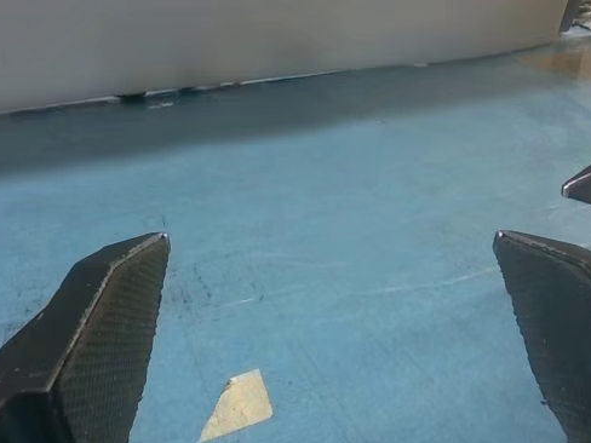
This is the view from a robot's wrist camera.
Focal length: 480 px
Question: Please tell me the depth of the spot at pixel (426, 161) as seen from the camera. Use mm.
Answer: Somewhere near 394mm.

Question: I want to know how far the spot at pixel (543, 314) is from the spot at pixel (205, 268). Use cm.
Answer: Somewhere around 19.6cm.

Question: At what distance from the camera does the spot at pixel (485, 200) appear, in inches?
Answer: Looks like 13.2in.

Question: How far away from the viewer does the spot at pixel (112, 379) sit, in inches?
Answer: Depth: 3.0in.

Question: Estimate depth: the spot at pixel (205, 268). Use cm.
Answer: The camera is 26.0cm from the spot at pixel (205, 268).

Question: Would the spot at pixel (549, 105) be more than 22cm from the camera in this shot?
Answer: Yep

